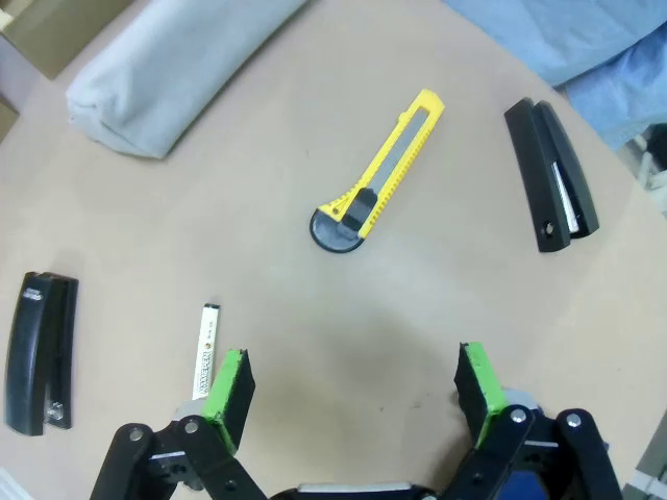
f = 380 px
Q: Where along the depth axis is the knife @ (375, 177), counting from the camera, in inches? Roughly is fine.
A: 10 inches
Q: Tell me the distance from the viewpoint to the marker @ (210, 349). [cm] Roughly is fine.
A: 23 centimetres
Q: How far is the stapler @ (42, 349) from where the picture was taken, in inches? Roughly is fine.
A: 7 inches
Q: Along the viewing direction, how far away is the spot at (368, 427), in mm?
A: 240 millimetres
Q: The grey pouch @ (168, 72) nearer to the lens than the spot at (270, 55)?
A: yes
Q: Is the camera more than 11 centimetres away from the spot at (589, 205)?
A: yes
